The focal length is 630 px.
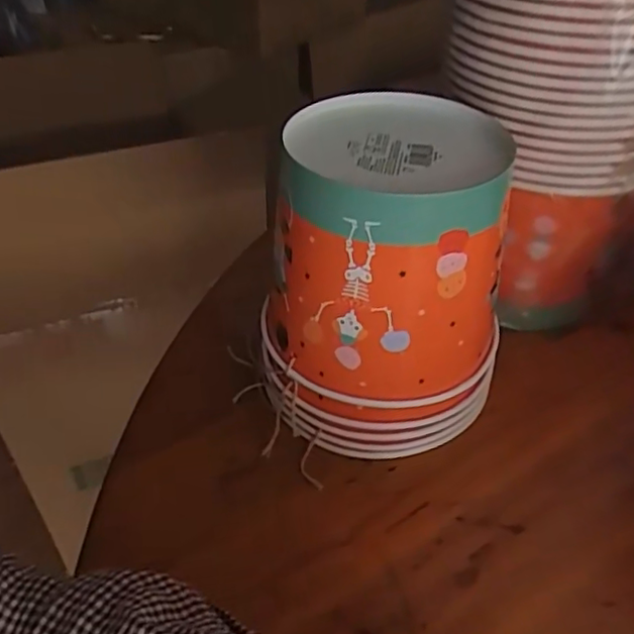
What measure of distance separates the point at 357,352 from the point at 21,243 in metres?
0.529

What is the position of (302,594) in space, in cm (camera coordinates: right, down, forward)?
(-0.8, 15.1, 34.5)

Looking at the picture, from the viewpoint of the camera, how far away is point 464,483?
1.310 feet

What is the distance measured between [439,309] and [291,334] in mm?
92

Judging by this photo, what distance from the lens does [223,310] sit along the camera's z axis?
1.792ft

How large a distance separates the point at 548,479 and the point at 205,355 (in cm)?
25.9

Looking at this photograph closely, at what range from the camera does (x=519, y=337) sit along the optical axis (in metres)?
0.495

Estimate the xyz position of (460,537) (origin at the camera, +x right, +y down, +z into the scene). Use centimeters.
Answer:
(8.4, 12.9, 37.2)

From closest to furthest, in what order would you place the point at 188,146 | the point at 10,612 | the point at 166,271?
1. the point at 10,612
2. the point at 188,146
3. the point at 166,271

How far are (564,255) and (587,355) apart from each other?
0.288 ft

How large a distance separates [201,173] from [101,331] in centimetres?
25.5

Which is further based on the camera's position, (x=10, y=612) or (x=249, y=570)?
(x=249, y=570)

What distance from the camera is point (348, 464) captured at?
41.1 centimetres

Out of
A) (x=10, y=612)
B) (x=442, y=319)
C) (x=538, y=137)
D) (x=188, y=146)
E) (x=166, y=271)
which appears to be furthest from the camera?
(x=166, y=271)

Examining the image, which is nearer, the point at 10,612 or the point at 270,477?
the point at 10,612

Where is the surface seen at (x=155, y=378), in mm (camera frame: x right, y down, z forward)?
(-121, 46, 476)

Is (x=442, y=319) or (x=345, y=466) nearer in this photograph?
(x=442, y=319)

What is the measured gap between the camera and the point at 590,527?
1.239ft

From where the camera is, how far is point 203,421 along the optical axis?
1.437 feet

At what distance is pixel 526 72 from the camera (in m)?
0.378

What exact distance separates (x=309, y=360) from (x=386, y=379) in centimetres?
4.8

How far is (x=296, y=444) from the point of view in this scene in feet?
1.372

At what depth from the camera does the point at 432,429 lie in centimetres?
40.4
